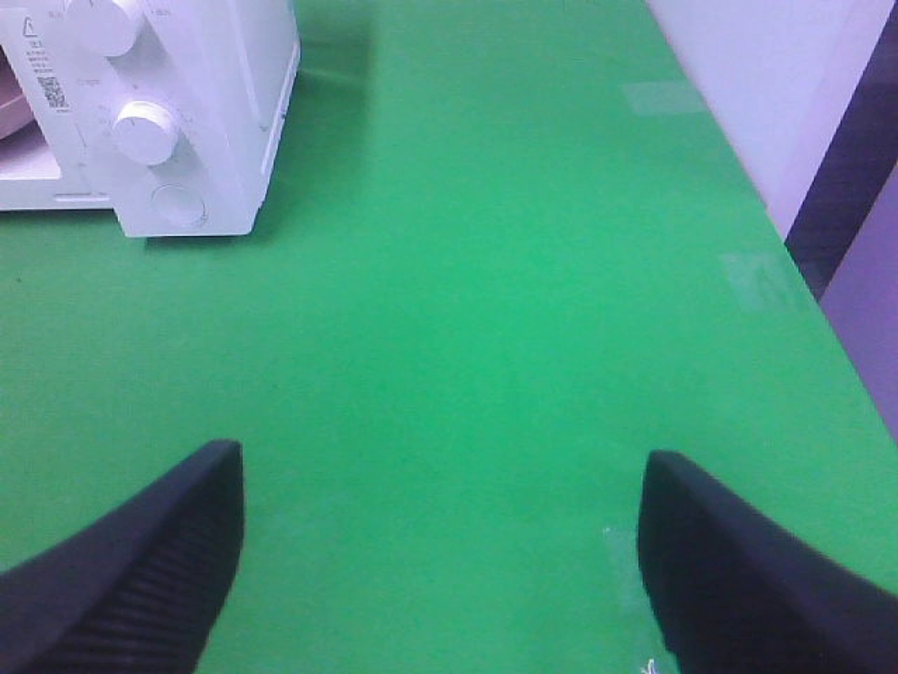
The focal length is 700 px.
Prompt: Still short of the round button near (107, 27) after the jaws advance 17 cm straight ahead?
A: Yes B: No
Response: A

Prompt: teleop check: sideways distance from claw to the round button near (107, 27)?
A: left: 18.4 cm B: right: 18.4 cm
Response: A

